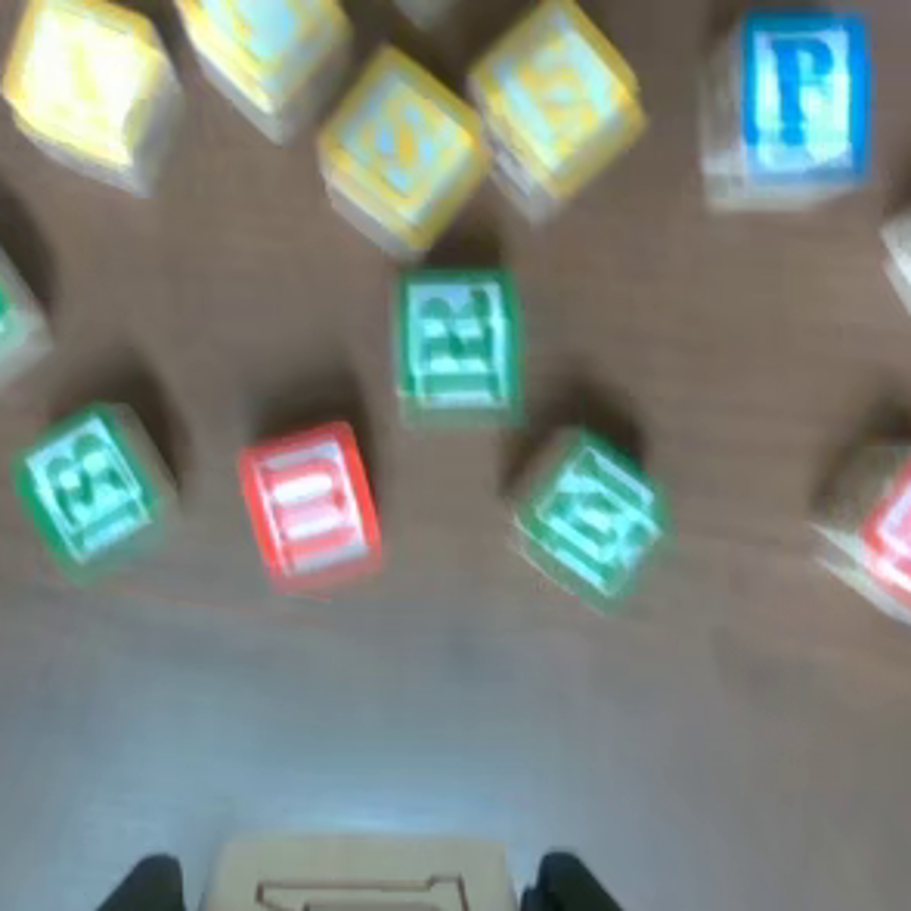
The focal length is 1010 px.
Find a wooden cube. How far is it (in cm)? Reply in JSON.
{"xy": [782, 113], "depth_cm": 24.2}
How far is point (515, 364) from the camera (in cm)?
25.1
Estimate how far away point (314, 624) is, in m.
0.290
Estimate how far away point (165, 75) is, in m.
0.258
